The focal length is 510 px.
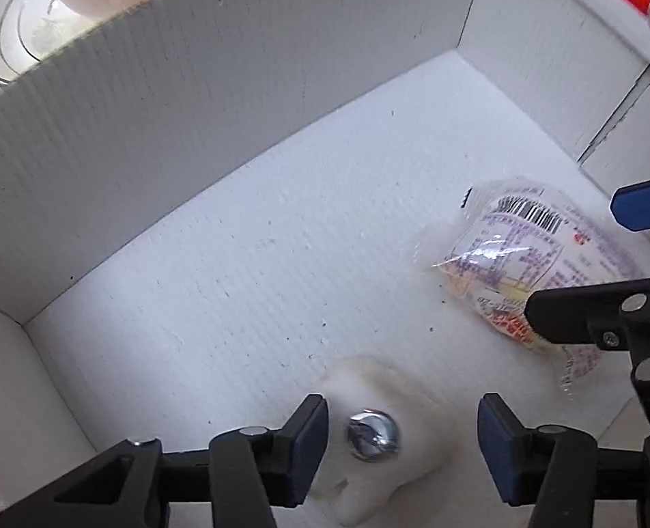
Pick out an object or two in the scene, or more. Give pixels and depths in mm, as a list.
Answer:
- white cardboard box [203, 103]: 190 mm
- packet [518, 252]: 172 mm

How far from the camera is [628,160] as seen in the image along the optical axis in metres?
0.215

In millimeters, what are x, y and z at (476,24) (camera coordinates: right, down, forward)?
(79, -133, 251)

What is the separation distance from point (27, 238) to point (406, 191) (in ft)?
0.547

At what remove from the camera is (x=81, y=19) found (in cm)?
24.1

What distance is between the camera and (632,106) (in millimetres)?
195

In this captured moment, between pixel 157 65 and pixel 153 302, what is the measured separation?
3.88 inches

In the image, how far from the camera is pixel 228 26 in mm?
167

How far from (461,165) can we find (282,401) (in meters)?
0.141

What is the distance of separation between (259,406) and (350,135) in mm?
135

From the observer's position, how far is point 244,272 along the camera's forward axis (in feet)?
0.715

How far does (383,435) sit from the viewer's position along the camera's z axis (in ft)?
0.534

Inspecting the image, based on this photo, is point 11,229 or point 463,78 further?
point 463,78

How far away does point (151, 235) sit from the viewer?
0.733 feet

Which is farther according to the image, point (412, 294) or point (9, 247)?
point (412, 294)

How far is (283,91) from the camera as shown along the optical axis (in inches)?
8.49

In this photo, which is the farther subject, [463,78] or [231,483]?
[463,78]

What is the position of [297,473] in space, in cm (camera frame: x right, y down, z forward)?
(-0.7, 4.7, 11.0)
